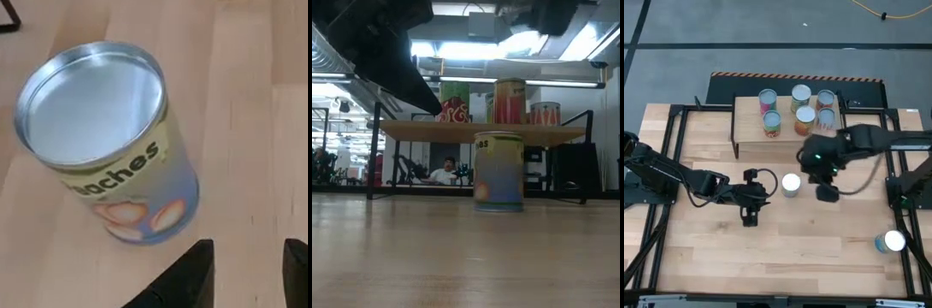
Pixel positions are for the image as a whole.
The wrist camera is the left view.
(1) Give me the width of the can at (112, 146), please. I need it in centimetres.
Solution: 5.9 centimetres.
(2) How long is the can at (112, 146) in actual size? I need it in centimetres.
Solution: 11.4 centimetres.
